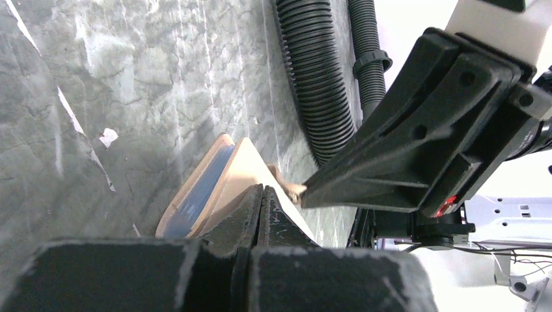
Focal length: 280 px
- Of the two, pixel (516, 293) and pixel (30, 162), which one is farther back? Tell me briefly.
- For pixel (516, 293) versus pixel (30, 162), the deeper object is pixel (516, 293).
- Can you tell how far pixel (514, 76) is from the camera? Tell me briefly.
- In this image, the depth of pixel (514, 76) is roughly 4.9 in.
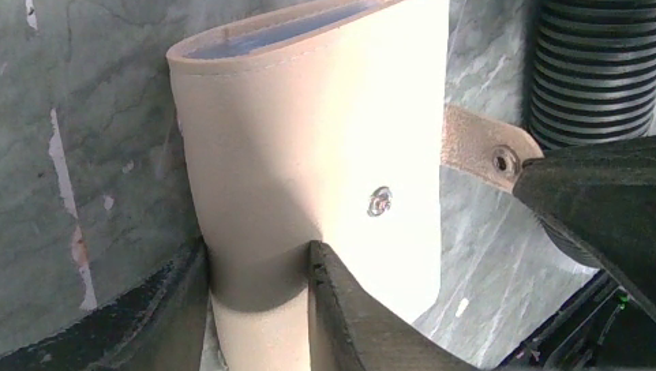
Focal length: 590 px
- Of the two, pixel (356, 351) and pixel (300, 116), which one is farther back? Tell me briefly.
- For pixel (356, 351) versus pixel (300, 116), the deeper object is pixel (300, 116).
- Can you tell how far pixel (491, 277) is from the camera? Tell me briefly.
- In this image, the depth of pixel (491, 277) is roughly 12.0 in.
